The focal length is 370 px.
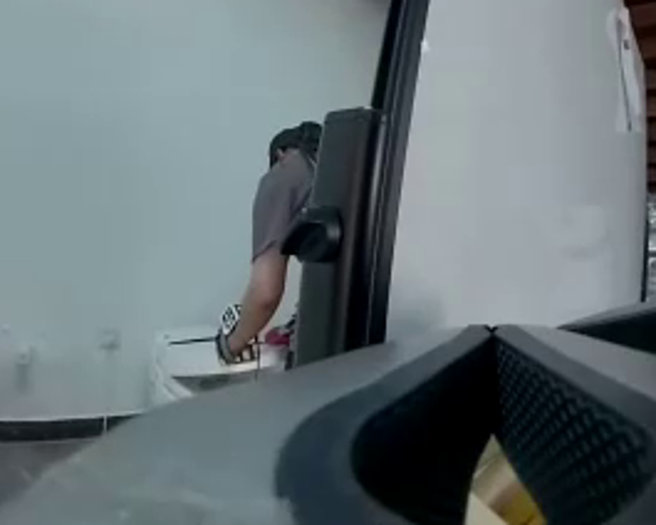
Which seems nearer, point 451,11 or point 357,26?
point 451,11

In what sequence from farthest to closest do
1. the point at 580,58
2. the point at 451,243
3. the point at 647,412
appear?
the point at 580,58 > the point at 451,243 > the point at 647,412

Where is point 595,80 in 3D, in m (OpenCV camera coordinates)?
(0.381, -0.252, 0.401)

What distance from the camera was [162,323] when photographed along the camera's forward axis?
1.53 metres

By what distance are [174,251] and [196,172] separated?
1.010ft

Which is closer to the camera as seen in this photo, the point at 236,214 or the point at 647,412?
the point at 647,412

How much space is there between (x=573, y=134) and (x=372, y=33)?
187.6 centimetres

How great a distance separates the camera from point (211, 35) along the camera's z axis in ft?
4.57

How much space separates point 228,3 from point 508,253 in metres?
1.64

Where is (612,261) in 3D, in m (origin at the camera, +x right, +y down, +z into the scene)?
(0.504, 0.031, 0.566)

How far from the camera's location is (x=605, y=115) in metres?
0.45

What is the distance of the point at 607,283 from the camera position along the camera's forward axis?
21.50 inches

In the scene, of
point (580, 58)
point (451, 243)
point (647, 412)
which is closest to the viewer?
point (647, 412)

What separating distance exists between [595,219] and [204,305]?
1481 millimetres

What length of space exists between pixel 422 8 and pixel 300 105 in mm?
1667

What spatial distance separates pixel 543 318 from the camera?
34.4 centimetres

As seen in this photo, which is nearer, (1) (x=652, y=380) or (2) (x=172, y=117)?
(1) (x=652, y=380)

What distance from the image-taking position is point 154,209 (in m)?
1.45

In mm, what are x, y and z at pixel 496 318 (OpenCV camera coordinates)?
(123, 48, 275)

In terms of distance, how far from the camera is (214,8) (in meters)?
1.36

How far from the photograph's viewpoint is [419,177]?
0.19 meters

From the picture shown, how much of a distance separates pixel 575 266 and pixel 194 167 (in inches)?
55.89

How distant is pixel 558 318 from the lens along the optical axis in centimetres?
37.7
